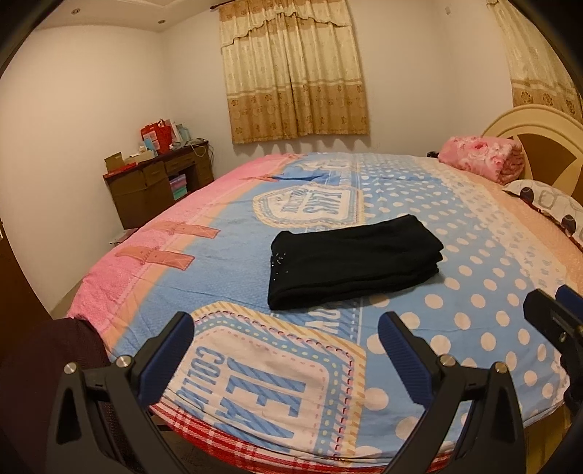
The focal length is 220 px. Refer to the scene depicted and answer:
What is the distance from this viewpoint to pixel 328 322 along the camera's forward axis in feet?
0.938

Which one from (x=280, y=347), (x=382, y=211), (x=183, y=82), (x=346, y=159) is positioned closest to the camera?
(x=280, y=347)

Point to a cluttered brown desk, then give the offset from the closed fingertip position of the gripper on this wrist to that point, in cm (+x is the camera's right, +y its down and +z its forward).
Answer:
(157, 182), offset (-112.7, -62.0, 155.0)

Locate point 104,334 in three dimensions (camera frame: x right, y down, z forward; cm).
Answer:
(-33.8, 16.0, 29.4)

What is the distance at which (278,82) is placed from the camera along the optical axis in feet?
6.031

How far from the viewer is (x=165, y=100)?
213.4 cm

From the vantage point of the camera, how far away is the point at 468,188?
66.0 centimetres

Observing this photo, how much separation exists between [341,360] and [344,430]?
0.090 meters

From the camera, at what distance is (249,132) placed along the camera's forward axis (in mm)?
2191

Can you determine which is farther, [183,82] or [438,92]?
[183,82]

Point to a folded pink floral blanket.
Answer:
(481, 157)

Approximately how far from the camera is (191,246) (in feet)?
1.596

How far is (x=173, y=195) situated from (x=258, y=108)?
1261mm

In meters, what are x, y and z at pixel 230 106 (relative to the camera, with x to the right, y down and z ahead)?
(-0.605, -1.587, 2.065)

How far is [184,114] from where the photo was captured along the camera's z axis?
2236mm

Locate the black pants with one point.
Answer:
(350,261)

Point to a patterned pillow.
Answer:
(547, 204)

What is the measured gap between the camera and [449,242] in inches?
15.12

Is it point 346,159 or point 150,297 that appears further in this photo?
point 346,159

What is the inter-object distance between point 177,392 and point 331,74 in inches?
97.86

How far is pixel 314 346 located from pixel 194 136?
286.7 centimetres
